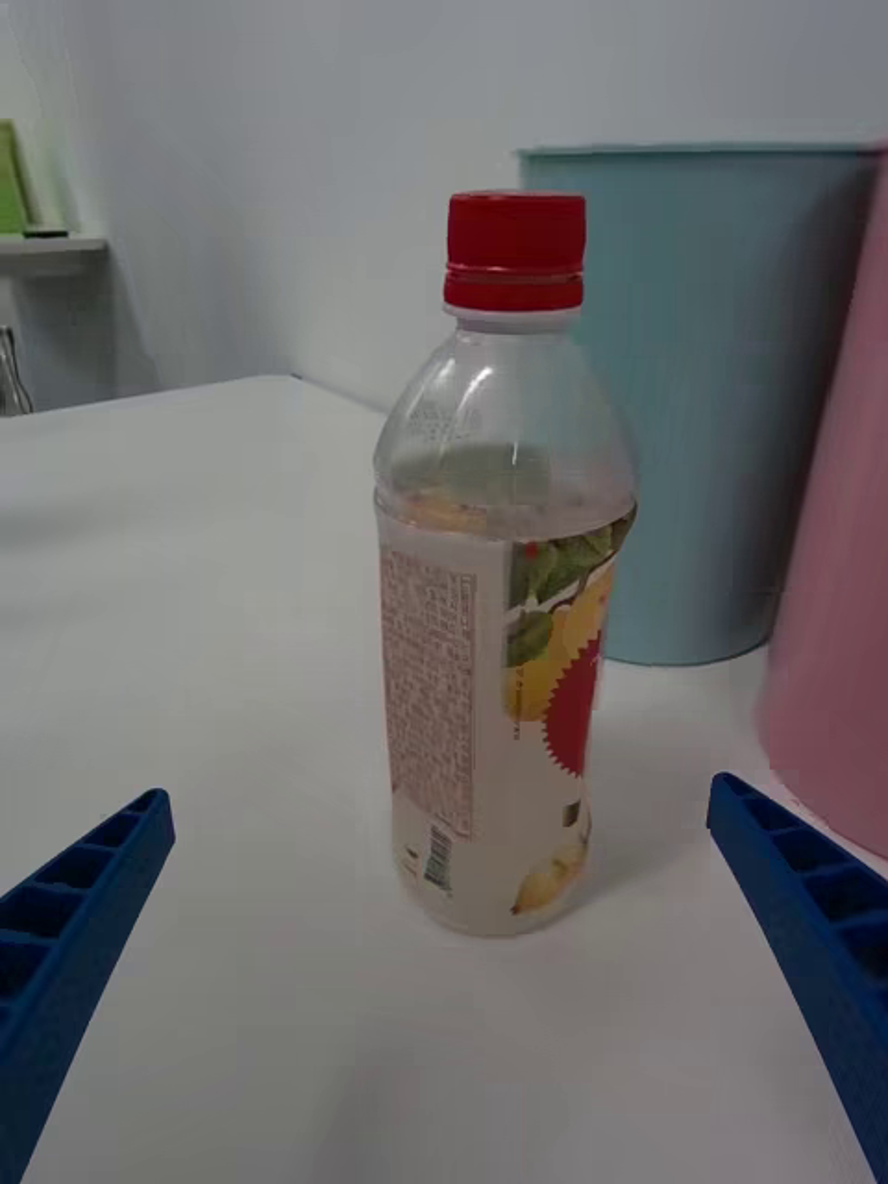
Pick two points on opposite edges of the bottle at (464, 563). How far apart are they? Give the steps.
Real size ≈ 5.8 cm
Edge pixels: (382, 567), (615, 558)
Apparent size = √((615 − 382)² + (567 − 558)²) = 233 px
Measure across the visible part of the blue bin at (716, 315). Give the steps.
Real size ≈ 21.8 cm
Edge pixels: (700, 148), (700, 661)
Apparent size = 661 − 148 = 513 px
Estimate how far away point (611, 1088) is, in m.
0.19
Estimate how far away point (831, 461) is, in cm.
24.5
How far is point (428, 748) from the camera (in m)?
0.20
